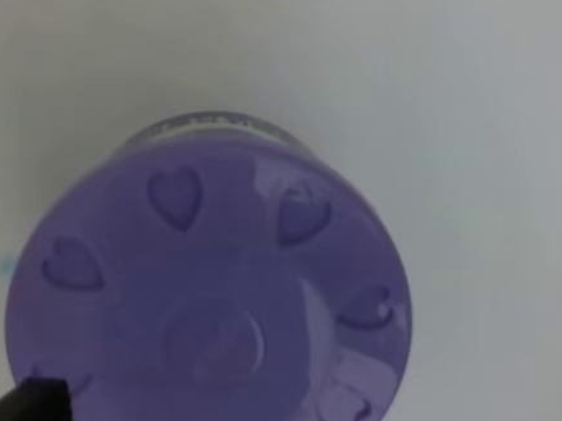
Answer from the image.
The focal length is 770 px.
### 56 millimetres — is the purple-lidded jar located at (210, 330) closer than that to the camera? (Y/N)
N.

### What's the z-distance of the spot at (48, 264) from the camera? A rough figure will do.
130 millimetres.

### Find the depth of the spot at (438, 32). A rough figure will do.
178 millimetres.

### Give the depth of the spot at (28, 41) relative to the camera. A rough figure will do.
170 millimetres.

### I want to know how far the spot at (420, 401) is from the camera. A rough figure will do.
207 millimetres.

### Depth of the spot at (96, 275) from the viewer? A rough figure will do.
129 millimetres.

### Taking 300 millimetres as the threshold, is the spot at (347, 315) beyond it from the camera? (Y/N)
N.

### How far is the purple-lidded jar located at (210, 330) away from the spot at (420, 401)? A rough figure will do.
94 millimetres.

